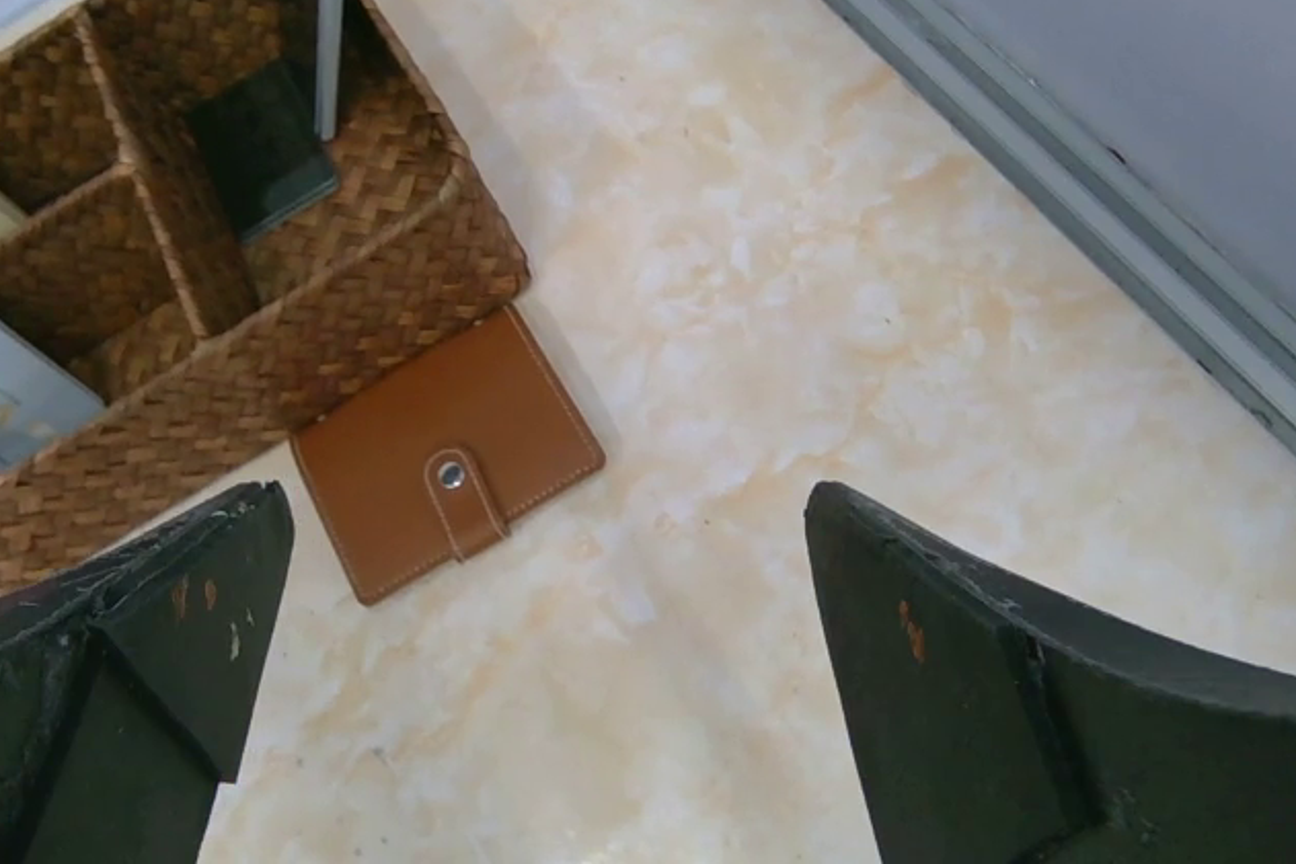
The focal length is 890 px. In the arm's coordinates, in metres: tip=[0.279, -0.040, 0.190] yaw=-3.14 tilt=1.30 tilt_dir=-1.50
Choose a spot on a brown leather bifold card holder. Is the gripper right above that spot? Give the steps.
Brown leather bifold card holder: at (456, 444)
Where the gripper would land: (671, 640)
Gap right in the picture ≈ -0.074 m
Gap up in the picture ≈ 0.071 m
Picture right, in the arm's axes = (cos(yaw), sin(yaw)) = (cos(-3.14), sin(-3.14)) = (-1.000, -0.002)
Picture up, in the arm's axes = (-sin(yaw), cos(yaw)) = (0.002, -1.000)
Move = gap right * picture right + gap up * picture up = -0.074 * (-1.000, -0.002) + 0.071 * (0.002, -1.000) = (0.074, -0.071) m
New position = tip + move = (0.279, -0.040) + (0.074, -0.071) = (0.353, -0.111) m
Length of the move = sqrt(0.074^2 + (-0.071)^2) = 0.103 m
Lined up (within 0.02 m)? 0.103 >= 0.02, so no
